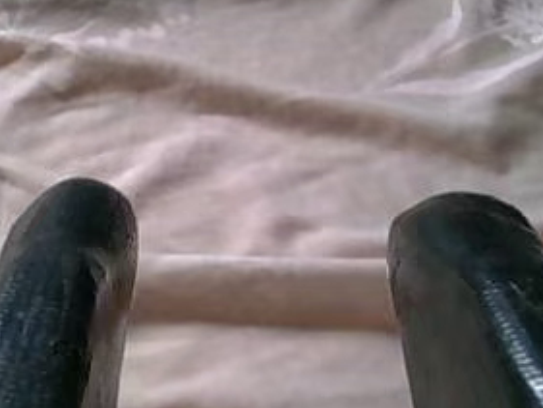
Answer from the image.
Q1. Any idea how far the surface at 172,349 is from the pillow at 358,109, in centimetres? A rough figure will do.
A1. They're about 16 centimetres apart.

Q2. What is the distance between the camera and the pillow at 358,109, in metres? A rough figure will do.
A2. That's 0.39 metres.

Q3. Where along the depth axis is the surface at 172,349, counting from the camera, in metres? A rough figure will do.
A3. 0.30 metres or so.

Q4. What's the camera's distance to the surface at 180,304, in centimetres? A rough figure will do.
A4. Looks like 31 centimetres.

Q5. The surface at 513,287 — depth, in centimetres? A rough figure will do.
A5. Looks like 8 centimetres.

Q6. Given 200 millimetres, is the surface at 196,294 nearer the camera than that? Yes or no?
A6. no

